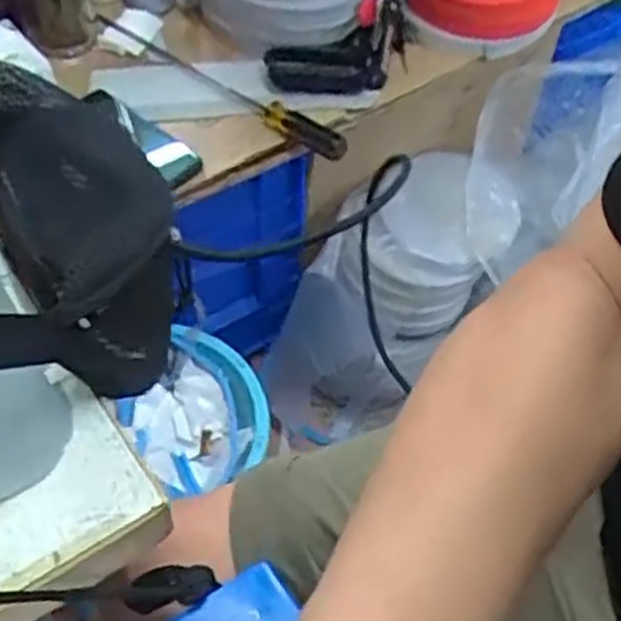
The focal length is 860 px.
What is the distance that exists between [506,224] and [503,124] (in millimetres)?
141

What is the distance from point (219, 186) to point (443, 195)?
1.379ft

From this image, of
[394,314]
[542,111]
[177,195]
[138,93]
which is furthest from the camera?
[542,111]

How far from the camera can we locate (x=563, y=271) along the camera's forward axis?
0.35 metres

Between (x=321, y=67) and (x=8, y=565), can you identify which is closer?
(x=8, y=565)

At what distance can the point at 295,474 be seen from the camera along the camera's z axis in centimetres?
58.0

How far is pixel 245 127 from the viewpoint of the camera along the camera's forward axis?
36.89 inches

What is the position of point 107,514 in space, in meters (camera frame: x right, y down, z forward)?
(-0.094, 0.095, 0.398)

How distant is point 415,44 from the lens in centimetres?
101.3

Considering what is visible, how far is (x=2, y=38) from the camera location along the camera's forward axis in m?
0.90

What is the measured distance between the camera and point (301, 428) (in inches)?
48.72

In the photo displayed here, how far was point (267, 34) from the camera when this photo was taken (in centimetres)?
102.5

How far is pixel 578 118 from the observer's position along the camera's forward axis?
126.2 centimetres

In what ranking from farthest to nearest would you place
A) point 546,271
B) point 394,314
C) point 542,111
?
1. point 542,111
2. point 394,314
3. point 546,271

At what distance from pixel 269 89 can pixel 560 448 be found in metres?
0.72

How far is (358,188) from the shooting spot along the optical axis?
3.748 ft

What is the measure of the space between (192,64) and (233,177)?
0.19 m

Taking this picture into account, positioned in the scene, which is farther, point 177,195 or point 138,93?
point 138,93

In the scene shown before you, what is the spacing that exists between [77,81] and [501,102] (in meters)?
0.55

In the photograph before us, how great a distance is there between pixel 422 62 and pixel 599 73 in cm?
38.9

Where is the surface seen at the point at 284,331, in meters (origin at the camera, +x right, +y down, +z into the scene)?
(-0.037, 0.029, 1.197)

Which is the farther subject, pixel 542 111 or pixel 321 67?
pixel 542 111

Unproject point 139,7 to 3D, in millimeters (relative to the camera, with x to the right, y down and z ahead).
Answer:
(-213, -378, 1097)
